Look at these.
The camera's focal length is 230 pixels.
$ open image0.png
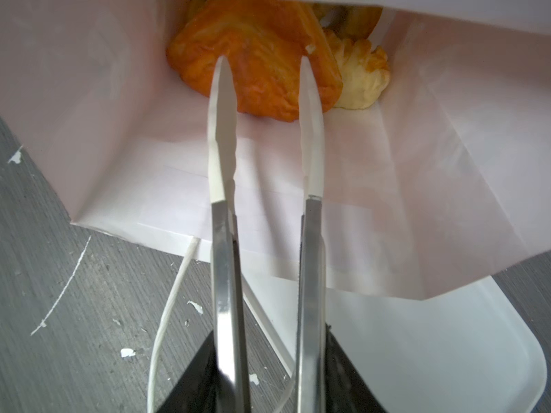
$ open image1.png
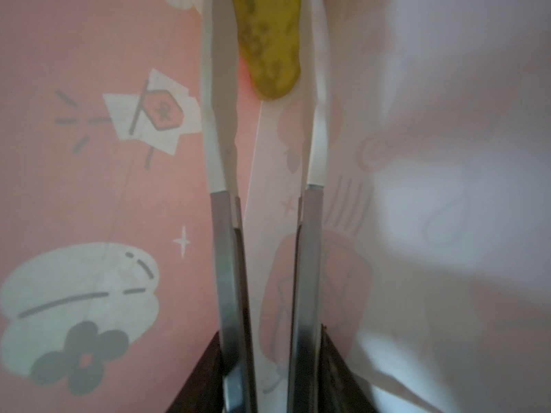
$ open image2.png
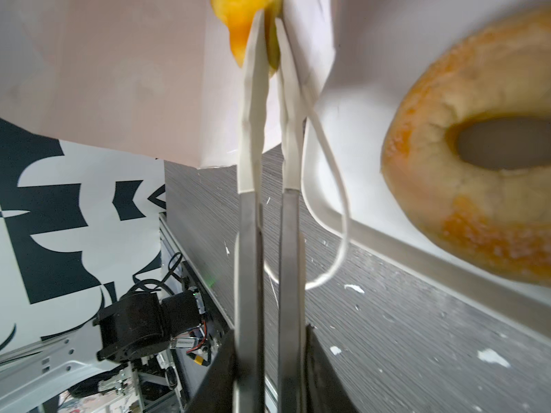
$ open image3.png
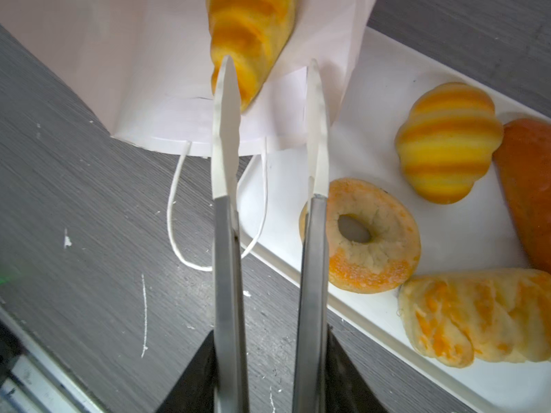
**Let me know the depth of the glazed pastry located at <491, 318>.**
15.9 cm

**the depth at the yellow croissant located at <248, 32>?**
16.3 cm

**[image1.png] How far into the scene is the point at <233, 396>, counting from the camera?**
6.1 cm

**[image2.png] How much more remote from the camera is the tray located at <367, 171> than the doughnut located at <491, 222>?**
7.1 cm

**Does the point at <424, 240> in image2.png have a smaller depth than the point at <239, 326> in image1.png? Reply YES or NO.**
NO

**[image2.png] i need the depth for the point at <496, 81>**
7.8 cm

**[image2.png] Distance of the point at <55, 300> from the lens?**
54.9 cm

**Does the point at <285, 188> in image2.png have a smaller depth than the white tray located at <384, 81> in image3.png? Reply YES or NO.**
YES

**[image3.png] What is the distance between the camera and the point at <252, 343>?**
22.3 cm

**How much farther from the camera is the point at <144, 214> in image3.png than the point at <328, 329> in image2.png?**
4.6 cm

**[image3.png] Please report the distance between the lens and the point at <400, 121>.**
21.8 cm

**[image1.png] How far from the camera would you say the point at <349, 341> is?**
10.6 cm

